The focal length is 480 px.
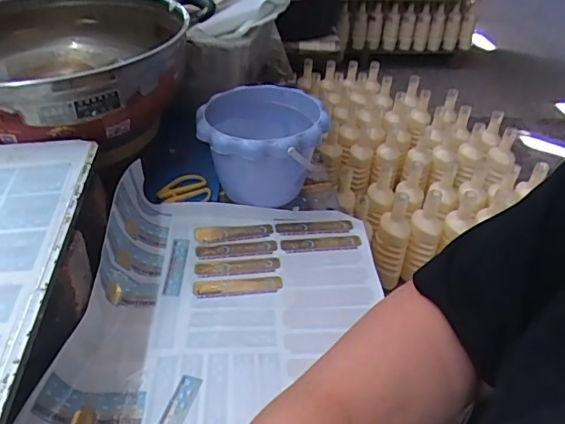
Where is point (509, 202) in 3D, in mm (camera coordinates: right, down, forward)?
(553, -23, 1210)

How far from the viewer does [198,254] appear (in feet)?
1.805

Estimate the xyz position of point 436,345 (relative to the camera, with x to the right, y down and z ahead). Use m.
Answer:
(0.097, 0.084, 0.310)

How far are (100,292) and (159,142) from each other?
0.882 ft

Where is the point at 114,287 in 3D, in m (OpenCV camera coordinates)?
(-0.168, 0.075, 0.476)

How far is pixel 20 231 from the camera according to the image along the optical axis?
0.371 meters

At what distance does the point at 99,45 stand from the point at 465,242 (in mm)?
567

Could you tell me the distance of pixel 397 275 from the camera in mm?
1250

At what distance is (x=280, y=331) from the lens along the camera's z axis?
0.467m

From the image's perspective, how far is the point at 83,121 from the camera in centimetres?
47.7

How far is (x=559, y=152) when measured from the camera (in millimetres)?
1971

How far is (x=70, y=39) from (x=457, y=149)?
1284 mm

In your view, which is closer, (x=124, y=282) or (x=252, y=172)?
(x=124, y=282)

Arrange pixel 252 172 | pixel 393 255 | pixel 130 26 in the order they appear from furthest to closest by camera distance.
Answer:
pixel 393 255 → pixel 130 26 → pixel 252 172

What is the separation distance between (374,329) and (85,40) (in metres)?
0.571

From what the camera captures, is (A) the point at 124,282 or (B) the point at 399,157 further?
(B) the point at 399,157

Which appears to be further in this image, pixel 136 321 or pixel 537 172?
pixel 537 172

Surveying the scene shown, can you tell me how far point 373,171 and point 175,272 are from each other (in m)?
1.087

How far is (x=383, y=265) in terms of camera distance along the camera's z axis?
1.263 m

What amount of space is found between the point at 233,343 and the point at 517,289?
26.1 centimetres

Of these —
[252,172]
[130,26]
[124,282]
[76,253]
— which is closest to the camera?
[76,253]

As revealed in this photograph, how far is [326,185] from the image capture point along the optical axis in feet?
2.187

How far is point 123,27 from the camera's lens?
0.670 metres
